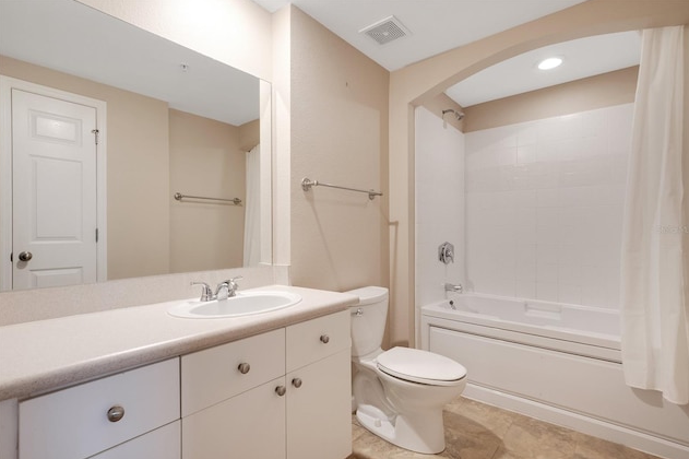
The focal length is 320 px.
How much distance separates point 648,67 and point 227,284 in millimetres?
2430

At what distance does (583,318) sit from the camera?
259 centimetres

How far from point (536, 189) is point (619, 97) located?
0.89 m

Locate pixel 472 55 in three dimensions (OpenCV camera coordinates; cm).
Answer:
(84, -115, 210)

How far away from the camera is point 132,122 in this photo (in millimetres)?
1335

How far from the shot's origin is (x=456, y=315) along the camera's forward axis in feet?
7.72

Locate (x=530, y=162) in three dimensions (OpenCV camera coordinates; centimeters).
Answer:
(171, -62, 293)

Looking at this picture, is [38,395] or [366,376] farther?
[366,376]

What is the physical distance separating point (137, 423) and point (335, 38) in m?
2.15

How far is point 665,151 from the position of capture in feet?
5.25

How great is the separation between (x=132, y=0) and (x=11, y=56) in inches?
19.9

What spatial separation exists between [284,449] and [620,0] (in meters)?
2.60

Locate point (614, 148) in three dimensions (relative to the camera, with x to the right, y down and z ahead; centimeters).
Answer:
(216, -65, 254)

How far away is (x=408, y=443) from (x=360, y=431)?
304mm

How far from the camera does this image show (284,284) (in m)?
1.77

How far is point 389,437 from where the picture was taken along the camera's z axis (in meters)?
1.77

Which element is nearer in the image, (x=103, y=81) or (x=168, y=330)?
(x=168, y=330)

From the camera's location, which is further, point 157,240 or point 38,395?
point 157,240

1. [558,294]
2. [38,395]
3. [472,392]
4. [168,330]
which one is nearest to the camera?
[38,395]

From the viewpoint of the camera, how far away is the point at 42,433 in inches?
26.8

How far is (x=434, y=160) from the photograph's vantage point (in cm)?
279

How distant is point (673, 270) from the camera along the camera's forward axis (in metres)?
1.57

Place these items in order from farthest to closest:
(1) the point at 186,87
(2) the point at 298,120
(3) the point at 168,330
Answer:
1. (2) the point at 298,120
2. (1) the point at 186,87
3. (3) the point at 168,330
